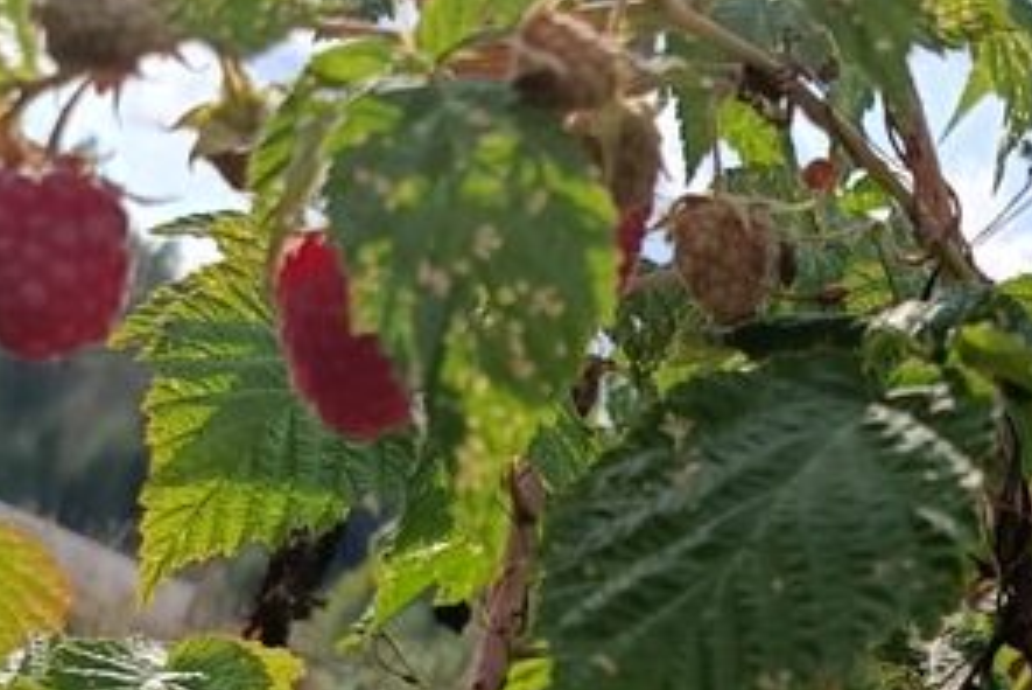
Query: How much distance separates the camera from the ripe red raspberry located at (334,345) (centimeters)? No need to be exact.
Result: Roughly 37 cm.
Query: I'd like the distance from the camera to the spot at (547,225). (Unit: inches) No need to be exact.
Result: Roughly 13 in.
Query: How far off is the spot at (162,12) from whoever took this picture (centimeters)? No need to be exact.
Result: Roughly 35 cm.
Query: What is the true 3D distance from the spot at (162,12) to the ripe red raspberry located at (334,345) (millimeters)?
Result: Roughly 43 mm.
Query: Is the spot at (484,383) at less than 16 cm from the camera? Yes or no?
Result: No.
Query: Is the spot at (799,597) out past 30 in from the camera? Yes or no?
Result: No.
